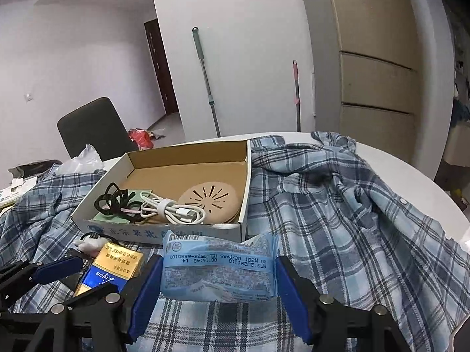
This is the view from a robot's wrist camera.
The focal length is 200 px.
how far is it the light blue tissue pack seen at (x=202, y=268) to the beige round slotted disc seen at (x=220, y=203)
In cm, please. 14.1 centimetres
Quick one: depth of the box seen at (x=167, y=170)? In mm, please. 356 millimetres
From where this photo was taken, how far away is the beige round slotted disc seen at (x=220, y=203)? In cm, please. 24.3 centimetres
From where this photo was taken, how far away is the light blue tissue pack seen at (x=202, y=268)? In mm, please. 108 millimetres
